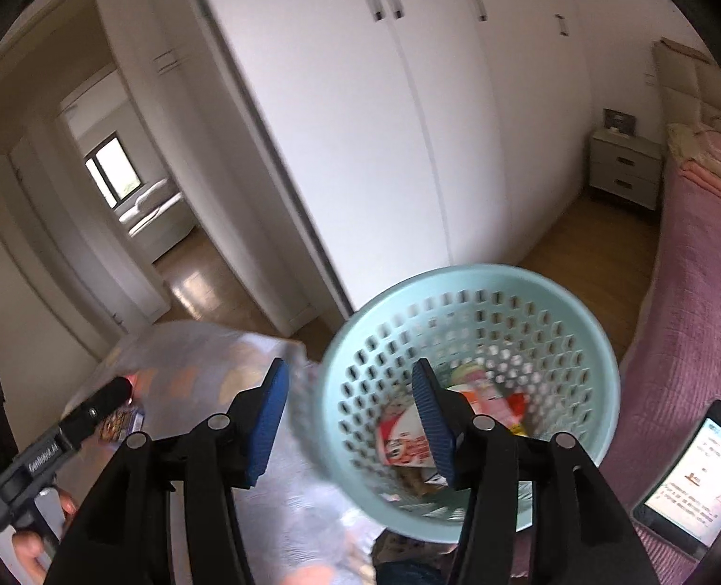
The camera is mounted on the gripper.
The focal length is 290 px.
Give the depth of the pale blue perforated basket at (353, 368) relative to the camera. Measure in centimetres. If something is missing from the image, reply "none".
approximately 29.1 centimeters
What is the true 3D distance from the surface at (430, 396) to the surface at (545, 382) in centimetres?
approximately 27.9 centimeters
